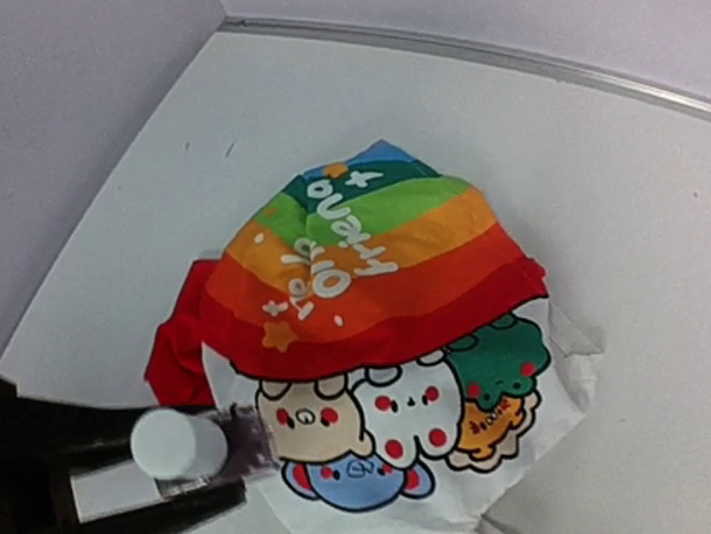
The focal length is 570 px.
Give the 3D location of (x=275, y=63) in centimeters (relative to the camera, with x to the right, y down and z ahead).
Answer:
(-9.8, -25.6, 67.8)

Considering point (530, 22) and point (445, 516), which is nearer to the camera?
point (445, 516)

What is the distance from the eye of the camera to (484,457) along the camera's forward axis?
35.7cm

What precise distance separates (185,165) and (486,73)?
13.99 inches

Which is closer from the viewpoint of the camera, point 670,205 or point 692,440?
point 692,440

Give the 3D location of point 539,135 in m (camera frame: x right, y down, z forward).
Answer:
(0.182, -0.131, 0.535)

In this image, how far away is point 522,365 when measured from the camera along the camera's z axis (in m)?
0.37

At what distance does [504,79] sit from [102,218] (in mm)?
484

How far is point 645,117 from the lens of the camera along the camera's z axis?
0.52 meters

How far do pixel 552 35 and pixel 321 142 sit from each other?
11.13 inches

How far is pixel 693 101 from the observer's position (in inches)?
20.41

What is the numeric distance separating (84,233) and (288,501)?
1.378 feet

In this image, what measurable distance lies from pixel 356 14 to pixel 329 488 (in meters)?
0.56

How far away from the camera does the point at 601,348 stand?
426 mm

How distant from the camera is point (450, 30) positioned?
0.63 metres

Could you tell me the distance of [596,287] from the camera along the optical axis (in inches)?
17.76

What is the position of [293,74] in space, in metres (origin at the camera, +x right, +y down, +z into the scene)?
(-0.073, -0.232, 0.658)

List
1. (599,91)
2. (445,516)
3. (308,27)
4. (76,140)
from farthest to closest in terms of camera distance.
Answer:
1. (308,27)
2. (76,140)
3. (599,91)
4. (445,516)

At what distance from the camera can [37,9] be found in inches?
20.16

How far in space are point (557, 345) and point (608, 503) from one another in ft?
0.42

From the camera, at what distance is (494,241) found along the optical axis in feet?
1.50

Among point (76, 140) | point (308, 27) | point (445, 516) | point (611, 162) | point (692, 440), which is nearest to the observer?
point (445, 516)

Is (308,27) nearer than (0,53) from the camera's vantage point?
No
